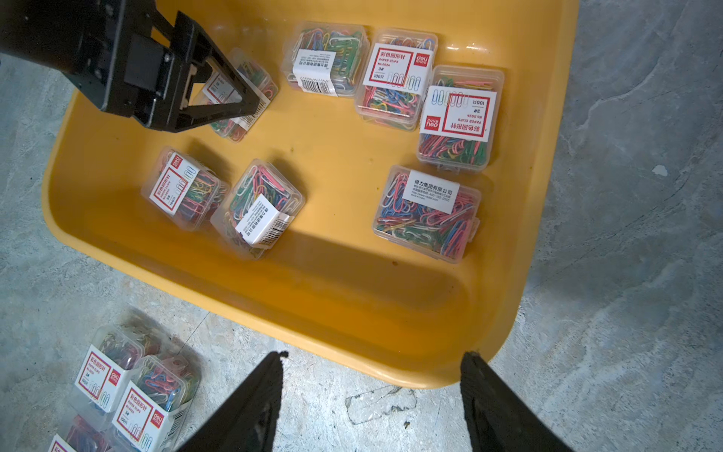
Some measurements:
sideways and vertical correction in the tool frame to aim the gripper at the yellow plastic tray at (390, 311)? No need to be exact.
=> It's 17 mm right and 58 mm down in the gripper's frame.
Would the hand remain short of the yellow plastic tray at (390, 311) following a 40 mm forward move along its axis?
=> Yes.
